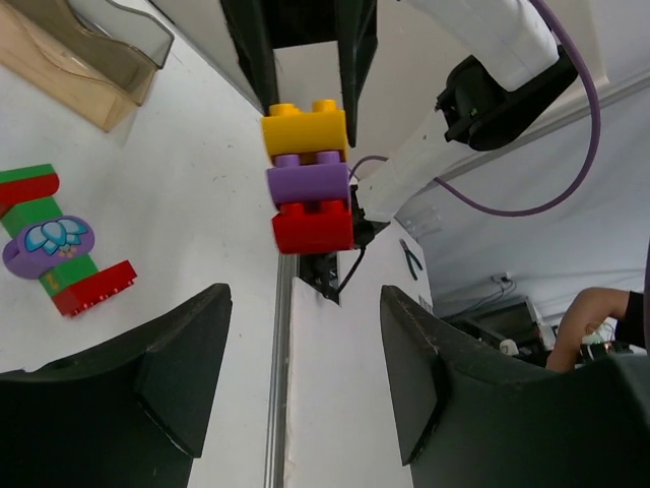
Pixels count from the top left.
What's the lateral misalignment of the grey bin seen at x=112, y=41 relative to the jaws?
(A) 229 mm to the left (B) 229 mm to the right
A
Does the TCP fall short of the grey bin seen at x=112, y=41 after 300 mm along its heading?
(A) Yes (B) No
A
